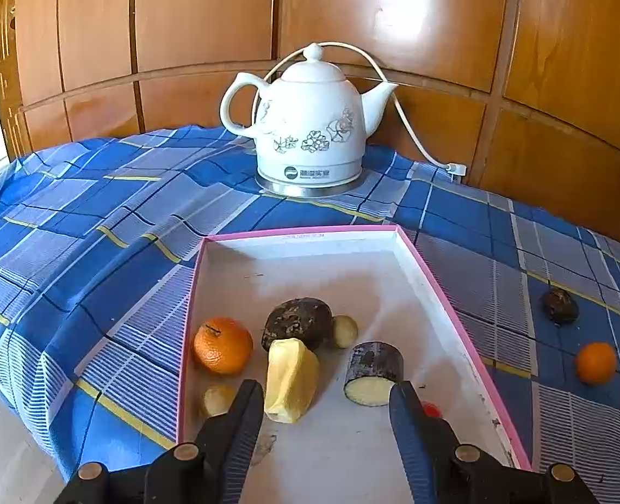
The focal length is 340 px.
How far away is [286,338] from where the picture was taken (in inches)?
8.15

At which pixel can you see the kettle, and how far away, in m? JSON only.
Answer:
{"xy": [309, 125], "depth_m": 0.385}

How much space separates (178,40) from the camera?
1.900ft

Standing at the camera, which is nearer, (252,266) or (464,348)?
(464,348)

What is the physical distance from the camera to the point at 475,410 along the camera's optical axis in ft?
0.606

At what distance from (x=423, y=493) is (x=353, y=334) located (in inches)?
6.48

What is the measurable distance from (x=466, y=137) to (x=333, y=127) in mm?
265

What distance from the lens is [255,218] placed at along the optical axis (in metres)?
0.386

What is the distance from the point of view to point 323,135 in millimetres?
390

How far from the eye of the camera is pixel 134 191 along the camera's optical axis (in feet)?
1.512

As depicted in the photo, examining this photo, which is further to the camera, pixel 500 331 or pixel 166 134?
pixel 166 134

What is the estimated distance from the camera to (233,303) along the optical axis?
0.885ft

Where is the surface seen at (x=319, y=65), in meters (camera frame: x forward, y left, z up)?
(0.385, -0.010, 0.244)

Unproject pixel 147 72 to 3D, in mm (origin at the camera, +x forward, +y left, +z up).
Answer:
(647, 386, 442)

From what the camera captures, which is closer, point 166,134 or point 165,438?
point 165,438

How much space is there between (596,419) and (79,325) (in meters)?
0.440

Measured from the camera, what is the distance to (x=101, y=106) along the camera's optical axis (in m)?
0.747

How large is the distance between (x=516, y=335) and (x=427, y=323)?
3.65 inches
